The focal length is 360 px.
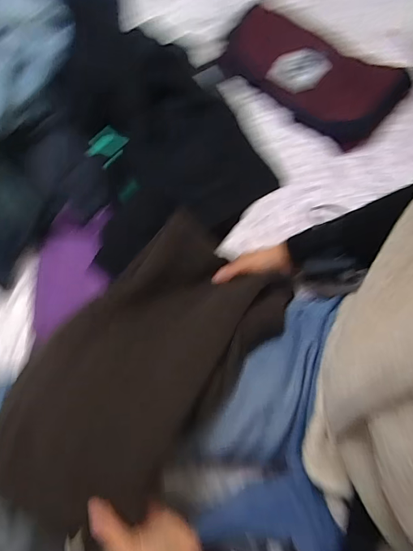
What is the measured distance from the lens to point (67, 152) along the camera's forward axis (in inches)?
22.77

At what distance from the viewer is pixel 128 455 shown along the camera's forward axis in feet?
1.25

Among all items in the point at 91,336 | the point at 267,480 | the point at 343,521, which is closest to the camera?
the point at 343,521

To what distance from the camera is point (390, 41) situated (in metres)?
0.82

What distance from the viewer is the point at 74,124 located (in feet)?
1.94

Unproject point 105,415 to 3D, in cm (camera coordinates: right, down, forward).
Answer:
(-10.7, 14.7, 37.3)

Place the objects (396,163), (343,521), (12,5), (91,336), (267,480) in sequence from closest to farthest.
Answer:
(343,521) → (91,336) → (267,480) → (12,5) → (396,163)

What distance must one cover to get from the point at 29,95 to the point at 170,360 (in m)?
0.47

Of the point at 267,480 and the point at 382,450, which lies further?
the point at 267,480

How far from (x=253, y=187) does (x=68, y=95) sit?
35.4 cm

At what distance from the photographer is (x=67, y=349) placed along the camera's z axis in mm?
394

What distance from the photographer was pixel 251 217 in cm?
65.9

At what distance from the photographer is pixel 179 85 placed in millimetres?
671

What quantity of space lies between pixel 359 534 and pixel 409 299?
0.24 metres

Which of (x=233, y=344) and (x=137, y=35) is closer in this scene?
(x=233, y=344)

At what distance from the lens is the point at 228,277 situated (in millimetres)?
561

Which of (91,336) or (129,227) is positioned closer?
(91,336)

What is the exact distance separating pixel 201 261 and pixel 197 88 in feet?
1.15

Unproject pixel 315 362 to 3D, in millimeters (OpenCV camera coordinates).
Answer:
(128, 102, 437)

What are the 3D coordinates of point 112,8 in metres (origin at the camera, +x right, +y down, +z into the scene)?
(-0.227, -0.638, 0.857)

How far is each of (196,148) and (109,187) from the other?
0.17 meters

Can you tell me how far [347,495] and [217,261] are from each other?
0.35 m

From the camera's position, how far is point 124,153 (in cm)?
59.8
